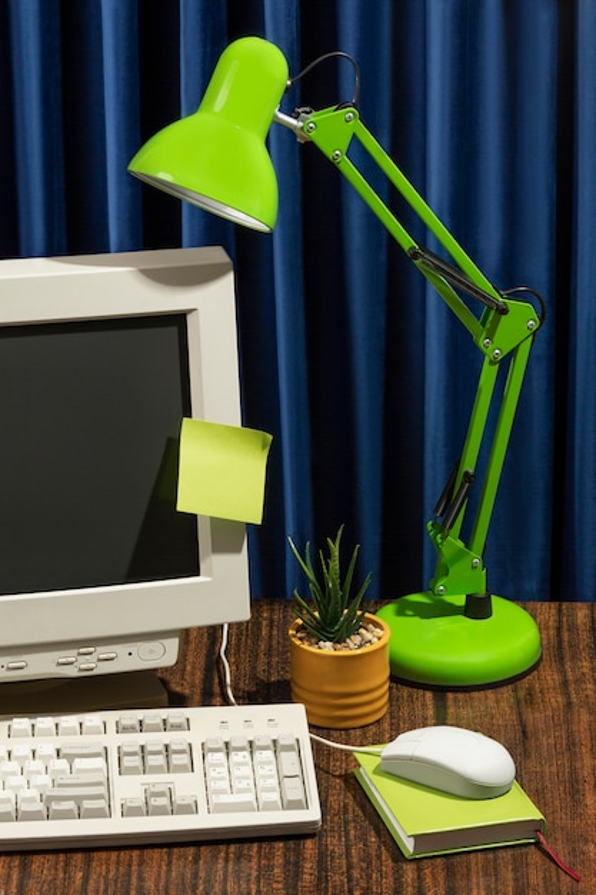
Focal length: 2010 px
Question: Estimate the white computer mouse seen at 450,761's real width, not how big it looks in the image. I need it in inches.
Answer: 2.0 in

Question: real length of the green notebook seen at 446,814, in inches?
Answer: 5.4 in

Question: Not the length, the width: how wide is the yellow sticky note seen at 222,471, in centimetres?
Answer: 8.1 cm

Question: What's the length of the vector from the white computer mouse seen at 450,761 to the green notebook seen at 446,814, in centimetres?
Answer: 4.2 cm

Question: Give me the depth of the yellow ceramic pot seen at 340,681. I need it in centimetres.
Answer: 171.3 cm

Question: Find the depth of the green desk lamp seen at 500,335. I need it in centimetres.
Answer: 178.3 cm

